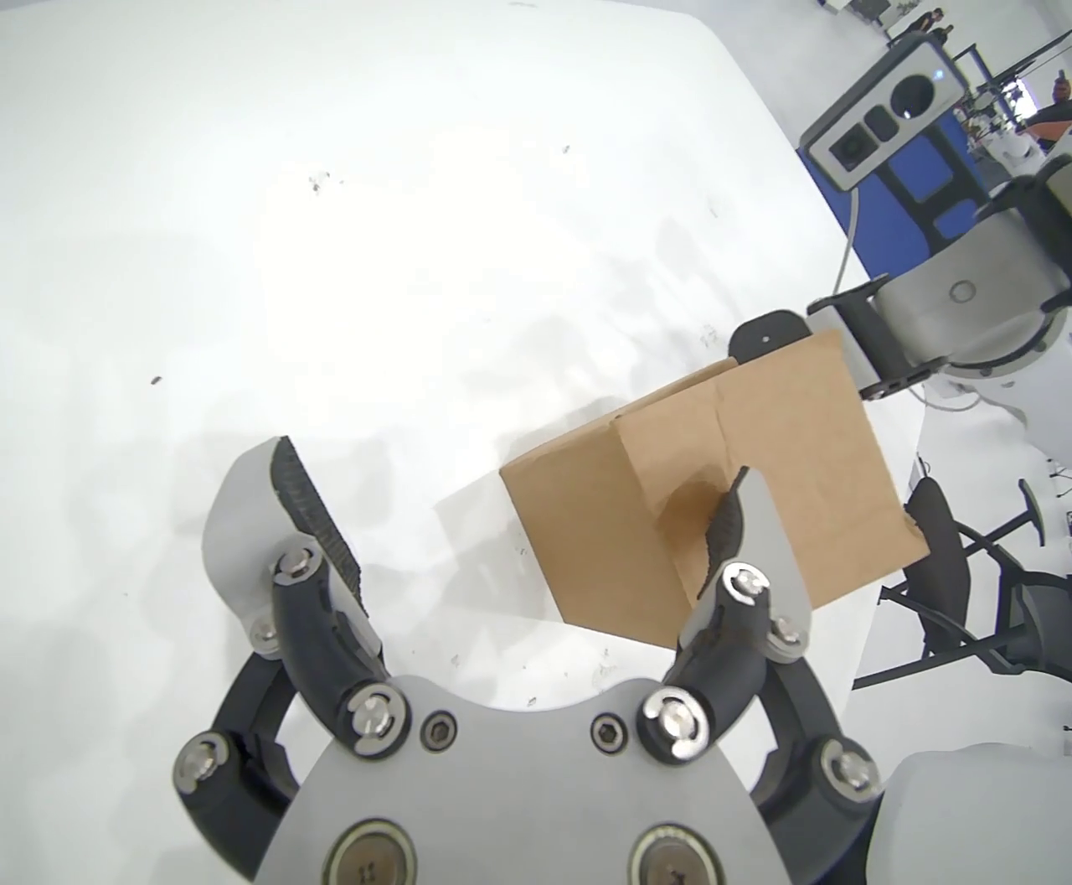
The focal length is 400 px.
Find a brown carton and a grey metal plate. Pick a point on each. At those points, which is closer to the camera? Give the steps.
Brown carton: at (615, 505), depth: about 13.5 cm
Grey metal plate: at (523, 803), depth: about 5.0 cm
Comparison: 5.0 < 13.5
Answer: grey metal plate
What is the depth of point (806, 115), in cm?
280.1
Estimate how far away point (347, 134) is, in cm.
19.1
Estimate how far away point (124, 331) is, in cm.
13.1
